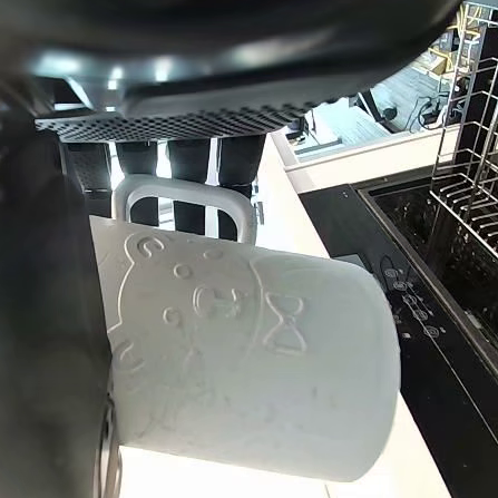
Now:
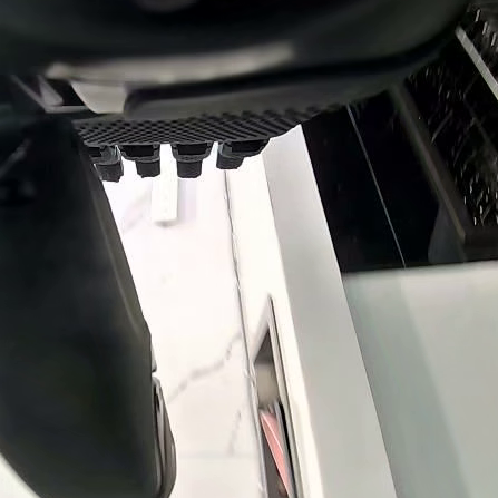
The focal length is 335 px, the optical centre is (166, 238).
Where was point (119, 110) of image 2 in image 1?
on the gripper
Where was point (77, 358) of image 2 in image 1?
on the gripper
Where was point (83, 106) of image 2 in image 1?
on the gripper
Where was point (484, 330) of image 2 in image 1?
out of view
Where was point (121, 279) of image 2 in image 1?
on the gripper
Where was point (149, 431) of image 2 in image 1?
on the gripper
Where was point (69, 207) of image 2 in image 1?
on the gripper
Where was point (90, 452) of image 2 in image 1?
on the gripper
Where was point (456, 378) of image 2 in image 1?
out of view
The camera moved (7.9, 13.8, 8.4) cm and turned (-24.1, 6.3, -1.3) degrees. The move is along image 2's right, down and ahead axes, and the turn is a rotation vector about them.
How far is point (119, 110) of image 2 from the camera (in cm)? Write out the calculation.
In image 1: it moves with the camera, so can't triangulate
Depth ≈ 5.8 cm
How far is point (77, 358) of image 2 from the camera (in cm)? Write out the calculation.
In image 1: it moves with the camera, so can't triangulate
Depth ≈ 5.6 cm
